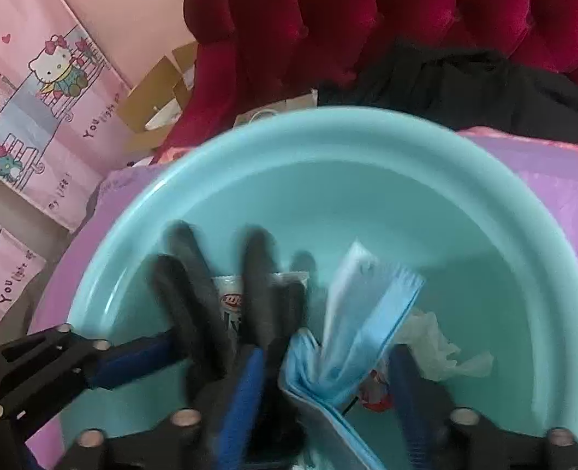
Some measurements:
How much farther away does the surface at (206, 99) sit than the surface at (457, 129) in cm? Round it.
approximately 36 centimeters

What's the camera's distance to the surface at (394, 305) in cm? Round it.
approximately 14 centimeters

In this picture, how far from the camera is the surface at (118, 100) in cm? Round it.
approximately 121 centimeters

What depth would a depth sensor at the camera report for the surface at (474, 178) in cm? Round it.
approximately 13 centimeters

How far apart, point to point, are the surface at (118, 100) and the surface at (135, 378) in cm? Round it.
approximately 141 centimeters

